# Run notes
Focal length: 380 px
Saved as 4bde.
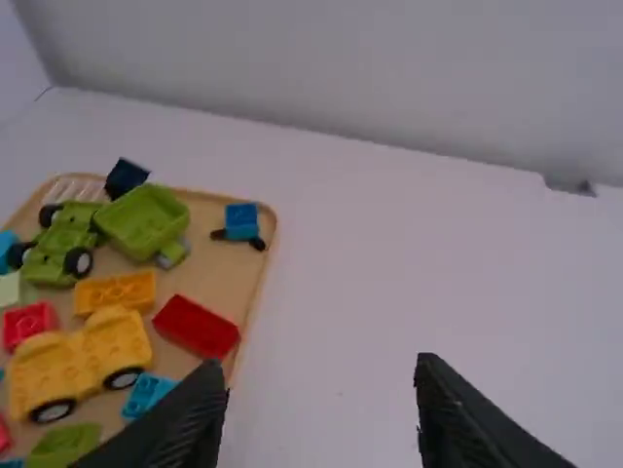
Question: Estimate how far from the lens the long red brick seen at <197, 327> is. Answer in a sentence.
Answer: Relative to the camera, the long red brick seen at <197, 327> sits at a depth of 308 mm.

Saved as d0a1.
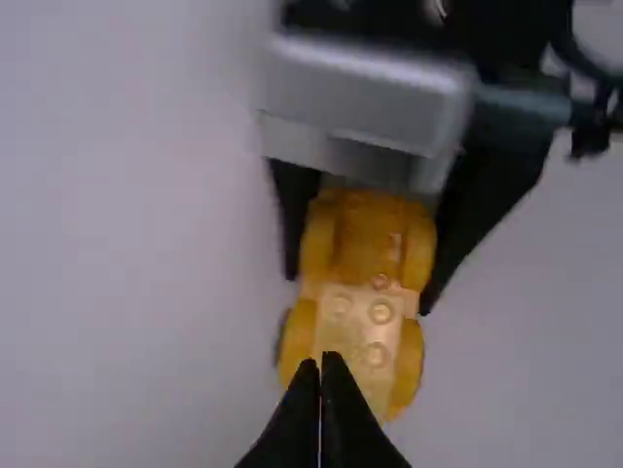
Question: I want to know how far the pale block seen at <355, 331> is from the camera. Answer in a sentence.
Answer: The z-distance from the camera to the pale block seen at <355, 331> is 153 mm.

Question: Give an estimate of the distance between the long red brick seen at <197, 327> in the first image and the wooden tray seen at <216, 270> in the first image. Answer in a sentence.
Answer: The distance from the long red brick seen at <197, 327> in the first image to the wooden tray seen at <216, 270> in the first image is 75 mm.

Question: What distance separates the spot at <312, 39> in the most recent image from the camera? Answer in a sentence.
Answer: The camera's distance to the spot at <312, 39> in the most recent image comes out to 79 mm.

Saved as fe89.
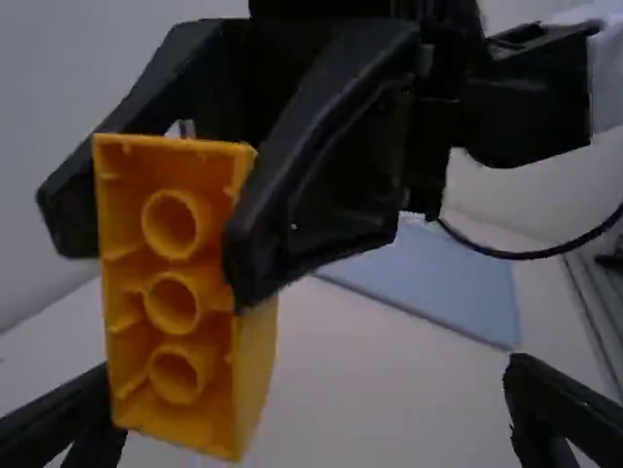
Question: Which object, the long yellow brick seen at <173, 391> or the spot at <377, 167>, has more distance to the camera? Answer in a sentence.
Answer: Checking the long yellow brick seen at <173, 391> against the spot at <377, 167>, the farther from the camera turns out to be the spot at <377, 167>.

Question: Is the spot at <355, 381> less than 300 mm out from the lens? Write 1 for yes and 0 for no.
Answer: 0

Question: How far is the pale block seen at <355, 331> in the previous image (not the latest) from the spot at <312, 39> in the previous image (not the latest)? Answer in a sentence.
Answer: The estimated distance from the spot at <312, 39> in the previous image (not the latest) to the pale block seen at <355, 331> in the previous image (not the latest) is 110 mm.

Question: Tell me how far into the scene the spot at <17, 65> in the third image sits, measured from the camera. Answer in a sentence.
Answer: The camera's distance to the spot at <17, 65> in the third image comes out to 346 mm.

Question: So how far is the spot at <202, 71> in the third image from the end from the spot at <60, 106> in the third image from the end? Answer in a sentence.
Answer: Taking depth into account, the spot at <202, 71> in the third image from the end and the spot at <60, 106> in the third image from the end are 207 mm apart.

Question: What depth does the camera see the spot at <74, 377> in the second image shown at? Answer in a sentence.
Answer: Along the camera's viewing axis, the spot at <74, 377> in the second image shown is 180 mm out.

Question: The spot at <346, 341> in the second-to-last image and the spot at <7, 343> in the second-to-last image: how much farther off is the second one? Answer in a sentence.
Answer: The difference in camera distance, the spot at <7, 343> in the second-to-last image minus the spot at <346, 341> in the second-to-last image, is 33 mm.

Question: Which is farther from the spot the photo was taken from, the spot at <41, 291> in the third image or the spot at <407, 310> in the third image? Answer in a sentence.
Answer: From the camera's viewpoint, the farther of the spot at <41, 291> in the third image and the spot at <407, 310> in the third image is the spot at <407, 310> in the third image.

